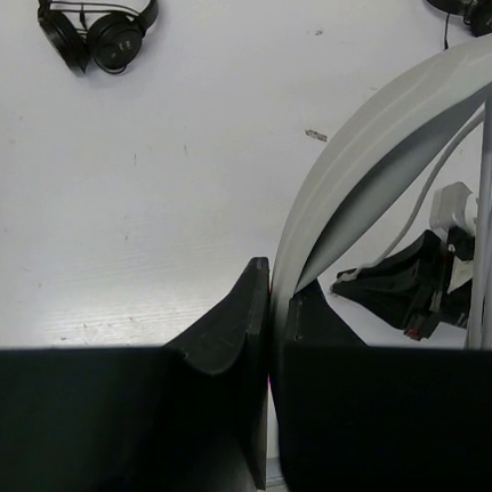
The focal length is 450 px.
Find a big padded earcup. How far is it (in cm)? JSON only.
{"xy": [113, 35], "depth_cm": 55.5}
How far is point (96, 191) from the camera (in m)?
0.55
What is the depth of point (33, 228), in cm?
53.2
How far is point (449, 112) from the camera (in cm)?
11.2
